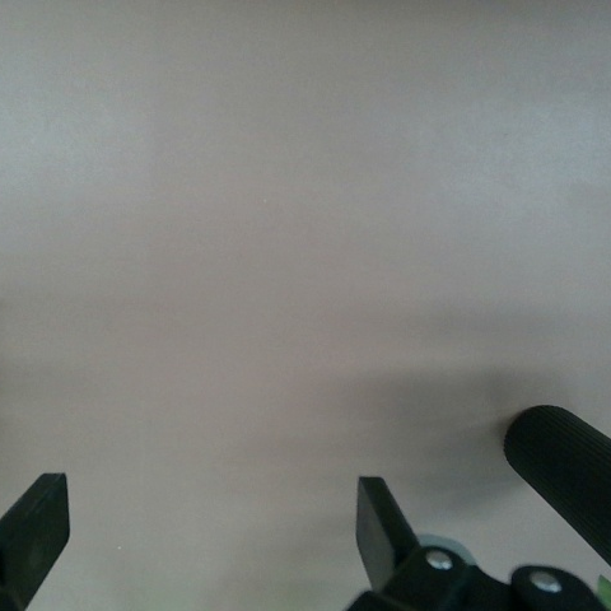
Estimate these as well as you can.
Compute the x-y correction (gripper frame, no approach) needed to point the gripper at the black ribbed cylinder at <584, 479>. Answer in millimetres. 323 mm to the right, 132 mm down
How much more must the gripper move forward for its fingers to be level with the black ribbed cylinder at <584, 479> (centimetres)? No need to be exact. 27 cm
